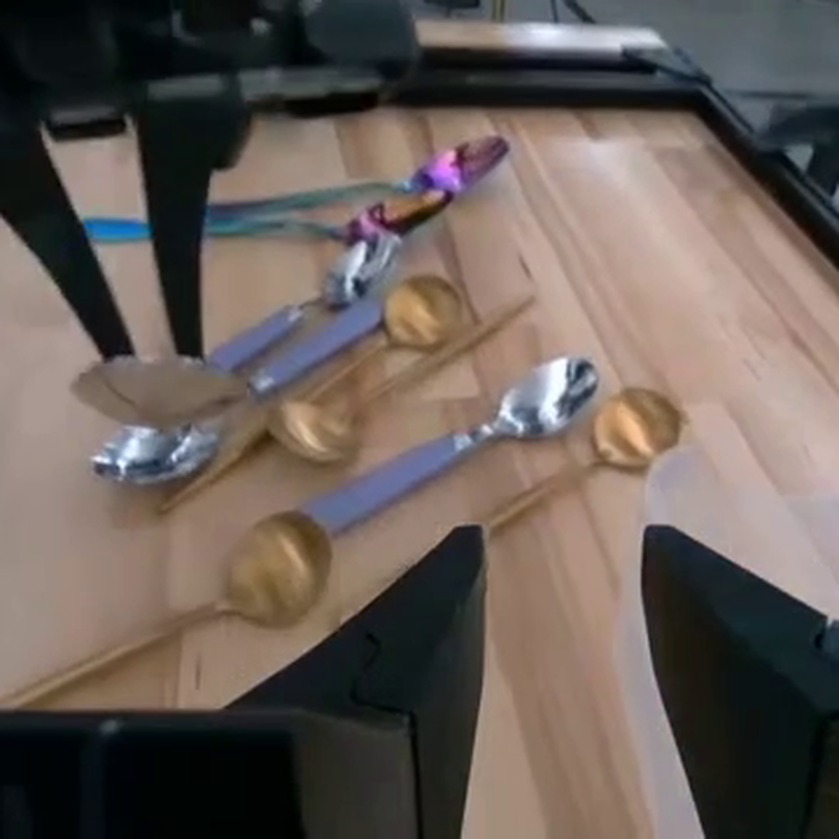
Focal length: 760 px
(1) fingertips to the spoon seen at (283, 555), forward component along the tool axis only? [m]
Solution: 0.13 m.
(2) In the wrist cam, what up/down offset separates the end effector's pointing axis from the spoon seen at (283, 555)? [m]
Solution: Down by 0.08 m.
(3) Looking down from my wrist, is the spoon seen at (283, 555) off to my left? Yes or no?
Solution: Yes.
